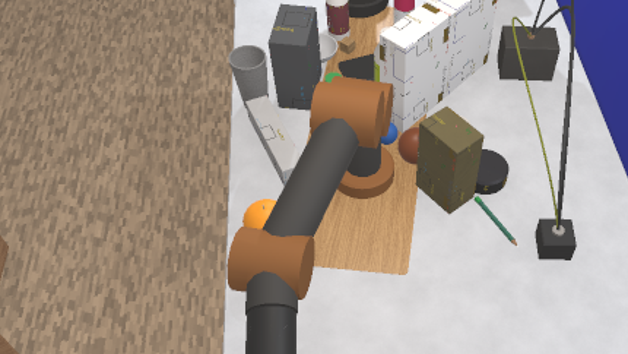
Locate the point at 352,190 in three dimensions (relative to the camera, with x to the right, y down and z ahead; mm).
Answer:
(67, 24, 1194)

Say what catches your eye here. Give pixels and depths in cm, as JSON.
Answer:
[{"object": "bottle", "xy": [336, 6], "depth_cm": 142.4}, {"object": "box", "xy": [449, 158], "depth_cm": 108.0}]

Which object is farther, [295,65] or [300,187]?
[295,65]

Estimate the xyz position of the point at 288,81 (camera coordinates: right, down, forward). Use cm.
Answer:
(-4.3, -17.5, 131.1)

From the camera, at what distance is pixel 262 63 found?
1.282 meters

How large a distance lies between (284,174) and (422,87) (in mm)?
302

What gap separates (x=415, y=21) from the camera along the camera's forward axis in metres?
1.199

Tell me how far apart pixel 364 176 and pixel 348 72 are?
0.300 meters

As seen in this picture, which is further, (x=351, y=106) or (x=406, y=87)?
(x=406, y=87)

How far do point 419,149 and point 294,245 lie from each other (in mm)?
349

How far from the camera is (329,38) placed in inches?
57.42

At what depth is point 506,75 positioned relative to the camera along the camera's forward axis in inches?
54.07

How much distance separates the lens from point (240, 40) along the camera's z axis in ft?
4.936

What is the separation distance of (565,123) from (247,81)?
57.8cm

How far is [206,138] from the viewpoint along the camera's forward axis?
2.554m

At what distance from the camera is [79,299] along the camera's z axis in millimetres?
2163

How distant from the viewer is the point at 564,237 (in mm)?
1068
